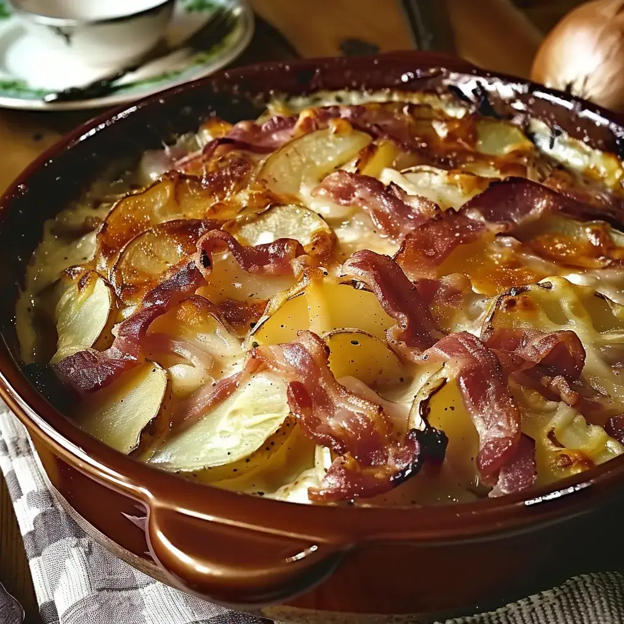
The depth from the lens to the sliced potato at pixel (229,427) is 46.4 centimeters.
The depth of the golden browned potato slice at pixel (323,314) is 49.0 centimeters.
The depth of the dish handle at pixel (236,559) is 40.3 centimeters.
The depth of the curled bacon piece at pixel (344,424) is 45.0 centimeters.
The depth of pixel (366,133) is 64.0 centimeters.
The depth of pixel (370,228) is 58.0 centimeters.
